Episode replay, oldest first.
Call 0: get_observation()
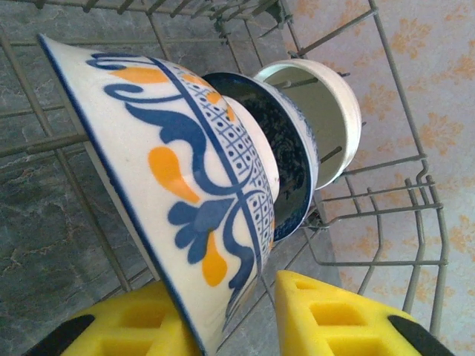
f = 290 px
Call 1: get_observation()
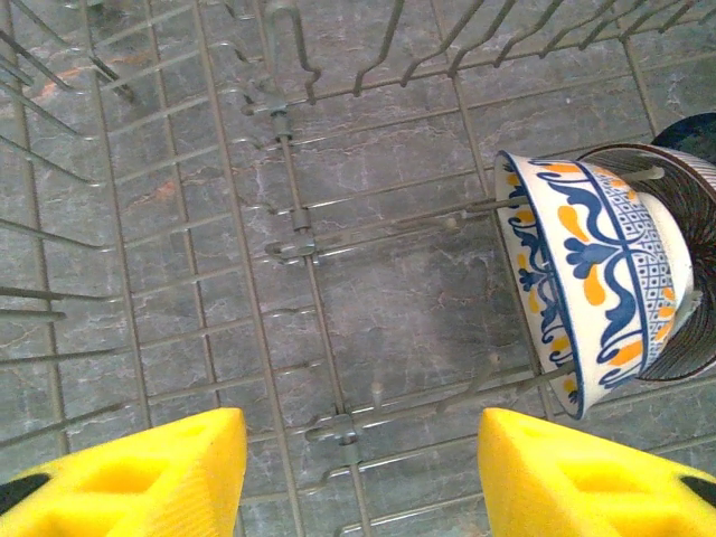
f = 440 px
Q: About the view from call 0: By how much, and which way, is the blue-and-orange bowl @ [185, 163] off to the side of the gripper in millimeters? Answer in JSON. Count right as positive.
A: {"right_mm": -12}
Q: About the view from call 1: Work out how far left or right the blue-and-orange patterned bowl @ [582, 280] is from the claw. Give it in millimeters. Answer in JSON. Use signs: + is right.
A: {"right_mm": 74}
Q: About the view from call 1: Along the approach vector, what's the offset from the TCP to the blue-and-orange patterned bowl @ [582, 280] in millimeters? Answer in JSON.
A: {"estimate_mm": 61}
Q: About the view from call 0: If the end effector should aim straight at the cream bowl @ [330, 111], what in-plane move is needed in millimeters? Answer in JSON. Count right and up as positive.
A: {"right_mm": 68, "up_mm": 20}
